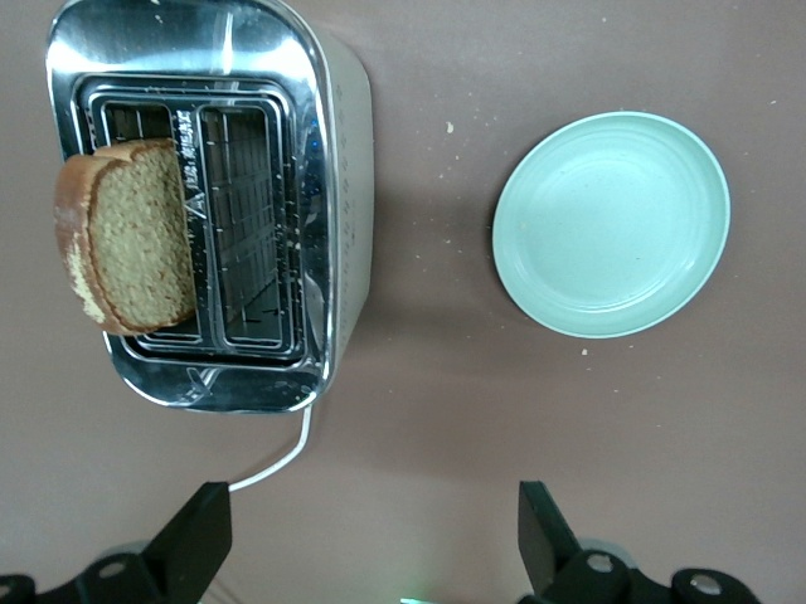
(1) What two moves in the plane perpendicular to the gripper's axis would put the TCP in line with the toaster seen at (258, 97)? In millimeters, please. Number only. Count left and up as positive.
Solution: 66, 162
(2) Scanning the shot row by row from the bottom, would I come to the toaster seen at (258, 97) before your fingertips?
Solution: no
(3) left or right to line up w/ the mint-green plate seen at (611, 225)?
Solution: right
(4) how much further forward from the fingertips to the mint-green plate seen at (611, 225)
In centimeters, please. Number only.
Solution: 28.4
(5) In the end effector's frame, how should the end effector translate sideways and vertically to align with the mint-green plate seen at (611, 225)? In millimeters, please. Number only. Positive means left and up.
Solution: -194, 111
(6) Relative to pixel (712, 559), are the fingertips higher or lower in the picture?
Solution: higher
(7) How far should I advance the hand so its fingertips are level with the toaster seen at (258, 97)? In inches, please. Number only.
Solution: 3.9
